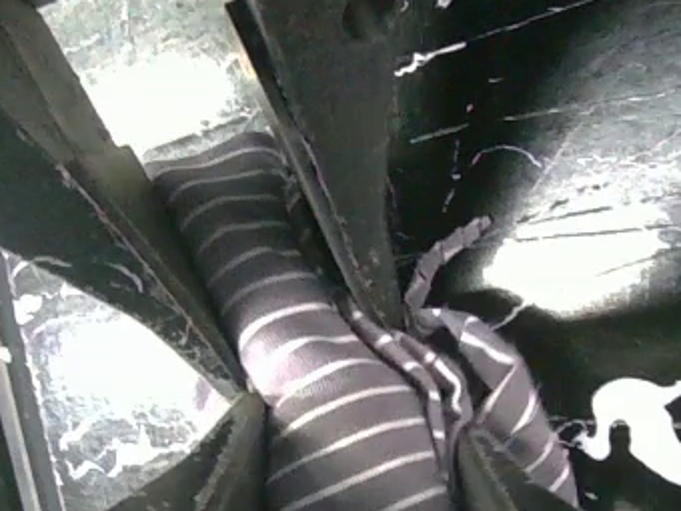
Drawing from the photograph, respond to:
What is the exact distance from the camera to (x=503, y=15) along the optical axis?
5.79 inches

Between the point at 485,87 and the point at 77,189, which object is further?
the point at 485,87

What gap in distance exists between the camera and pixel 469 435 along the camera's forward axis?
0.127 m

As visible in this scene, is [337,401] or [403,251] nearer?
[337,401]

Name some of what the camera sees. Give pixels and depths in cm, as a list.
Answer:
- roll (331,345): 13.2 cm

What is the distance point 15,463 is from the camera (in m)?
0.260

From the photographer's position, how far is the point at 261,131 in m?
0.180

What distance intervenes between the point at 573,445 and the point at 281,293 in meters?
0.063

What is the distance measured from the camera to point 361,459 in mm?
121

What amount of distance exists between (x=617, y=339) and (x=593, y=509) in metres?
0.054

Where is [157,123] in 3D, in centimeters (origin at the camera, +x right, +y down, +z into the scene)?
(-4.5, -3.2, 19.9)

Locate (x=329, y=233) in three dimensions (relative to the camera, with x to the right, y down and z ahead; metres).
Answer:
(-0.002, -0.003, 0.126)

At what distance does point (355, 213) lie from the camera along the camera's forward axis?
12.1 cm

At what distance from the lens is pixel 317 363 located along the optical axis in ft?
0.423

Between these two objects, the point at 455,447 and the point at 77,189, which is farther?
the point at 455,447

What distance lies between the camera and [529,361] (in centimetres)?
15.0

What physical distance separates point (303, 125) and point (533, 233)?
0.062 m
